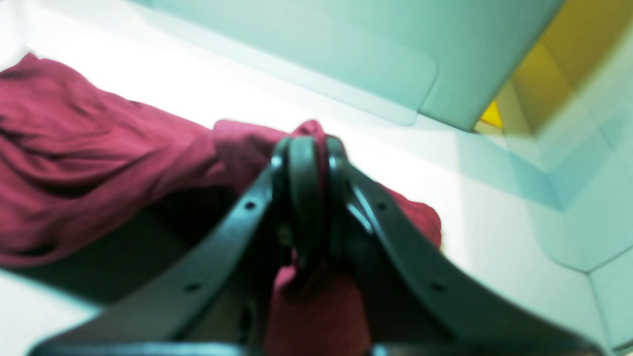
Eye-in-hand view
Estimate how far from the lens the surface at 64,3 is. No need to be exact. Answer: About 55 centimeters.
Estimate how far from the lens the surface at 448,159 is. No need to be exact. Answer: About 50 centimeters.
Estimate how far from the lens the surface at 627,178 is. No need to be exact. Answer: About 38 centimeters.
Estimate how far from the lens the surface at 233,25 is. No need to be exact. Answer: About 59 centimeters.
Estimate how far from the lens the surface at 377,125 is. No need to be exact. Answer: About 52 centimeters.
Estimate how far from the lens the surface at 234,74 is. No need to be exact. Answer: About 53 centimeters.
